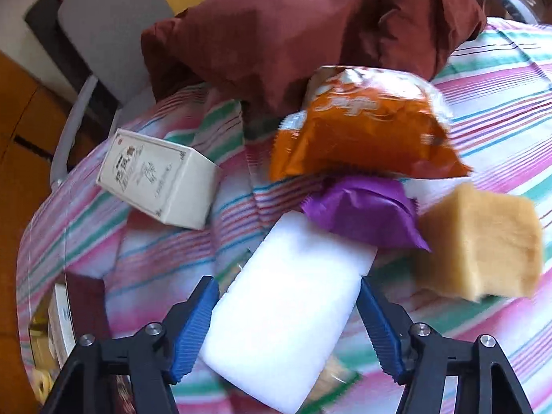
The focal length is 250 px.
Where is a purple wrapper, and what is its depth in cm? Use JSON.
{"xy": [364, 214], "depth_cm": 11.8}
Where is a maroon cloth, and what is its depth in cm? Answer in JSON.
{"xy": [308, 22], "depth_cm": 14.7}
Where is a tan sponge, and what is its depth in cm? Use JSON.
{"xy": [480, 242], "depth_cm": 8.9}
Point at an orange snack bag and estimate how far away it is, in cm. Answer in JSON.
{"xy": [364, 134], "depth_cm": 12.0}
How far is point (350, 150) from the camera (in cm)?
12.9
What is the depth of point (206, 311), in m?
0.10
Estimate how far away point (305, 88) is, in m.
0.17
